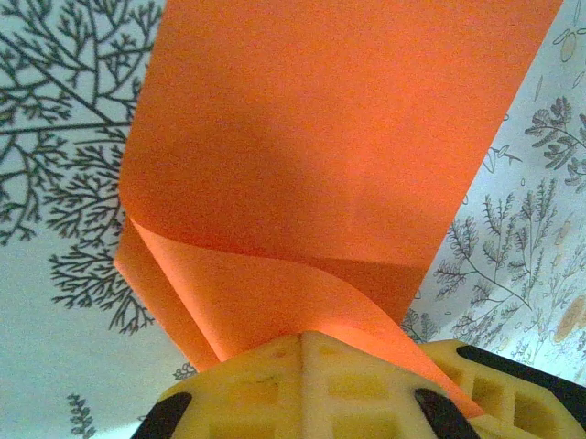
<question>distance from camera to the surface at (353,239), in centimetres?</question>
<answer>I'd say 9.7 cm.</answer>
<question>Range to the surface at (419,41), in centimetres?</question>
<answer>Maybe 8.5 cm.</answer>
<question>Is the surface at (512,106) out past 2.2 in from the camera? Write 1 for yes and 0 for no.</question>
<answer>1</answer>
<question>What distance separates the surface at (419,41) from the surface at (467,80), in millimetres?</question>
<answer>It's about 24 mm.</answer>
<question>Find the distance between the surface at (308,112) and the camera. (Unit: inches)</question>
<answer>Close to 3.0 in.</answer>
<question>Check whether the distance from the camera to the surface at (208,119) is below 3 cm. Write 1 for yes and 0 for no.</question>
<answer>0</answer>
